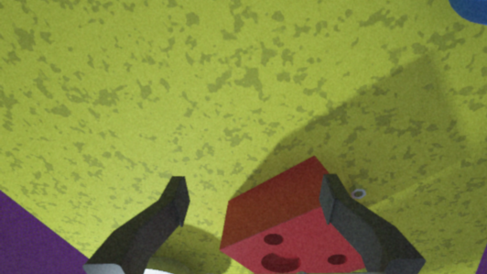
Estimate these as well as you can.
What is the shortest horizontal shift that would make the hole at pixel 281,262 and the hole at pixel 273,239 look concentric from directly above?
Approximately 36 millimeters.
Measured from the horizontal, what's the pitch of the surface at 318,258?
Approximately 0°.
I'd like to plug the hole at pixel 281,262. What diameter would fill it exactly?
Approximately 36 millimeters.
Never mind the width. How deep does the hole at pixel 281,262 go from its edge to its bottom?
Approximately 8 millimeters.
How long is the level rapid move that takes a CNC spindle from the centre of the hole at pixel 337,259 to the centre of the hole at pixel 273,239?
Approximately 62 millimeters.
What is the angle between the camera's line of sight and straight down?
Approximately 35°.
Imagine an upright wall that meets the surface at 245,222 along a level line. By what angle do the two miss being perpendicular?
Approximately 90°.
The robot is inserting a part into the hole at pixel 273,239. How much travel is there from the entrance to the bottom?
Approximately 9 millimeters.
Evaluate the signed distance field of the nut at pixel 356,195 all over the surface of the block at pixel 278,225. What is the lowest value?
Approximately 4 millimeters.
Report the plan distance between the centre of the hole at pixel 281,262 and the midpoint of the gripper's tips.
Approximately 108 millimeters.
